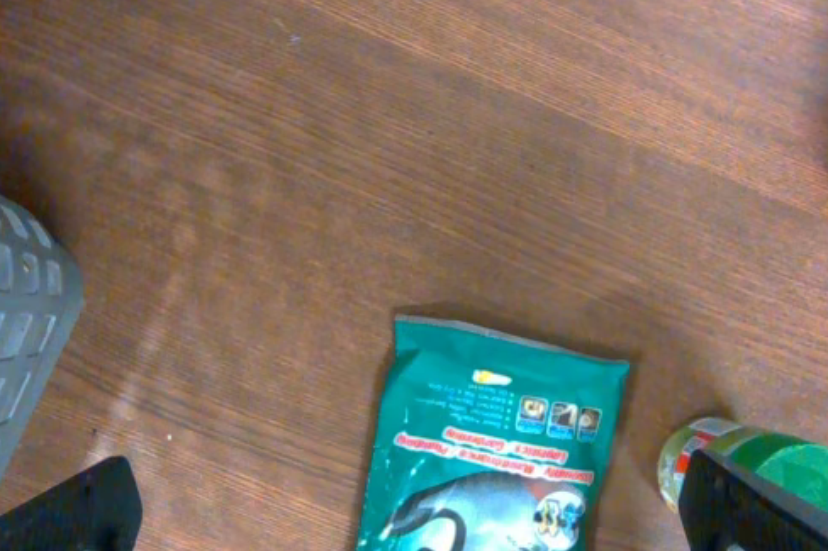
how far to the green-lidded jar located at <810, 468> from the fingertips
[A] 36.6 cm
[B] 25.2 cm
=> B
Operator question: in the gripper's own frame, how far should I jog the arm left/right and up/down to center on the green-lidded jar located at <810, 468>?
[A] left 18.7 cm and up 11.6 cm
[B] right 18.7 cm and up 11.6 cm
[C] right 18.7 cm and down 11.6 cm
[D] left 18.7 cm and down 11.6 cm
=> C
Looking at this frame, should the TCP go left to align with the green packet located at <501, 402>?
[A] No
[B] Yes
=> A
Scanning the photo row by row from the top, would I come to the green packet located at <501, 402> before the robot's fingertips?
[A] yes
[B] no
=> A
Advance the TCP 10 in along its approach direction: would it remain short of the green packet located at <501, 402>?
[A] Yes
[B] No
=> B
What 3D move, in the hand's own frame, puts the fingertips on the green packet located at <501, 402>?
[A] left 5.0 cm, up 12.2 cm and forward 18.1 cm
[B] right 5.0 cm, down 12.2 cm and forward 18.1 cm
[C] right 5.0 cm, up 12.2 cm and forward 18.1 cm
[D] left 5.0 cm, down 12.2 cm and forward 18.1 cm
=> B
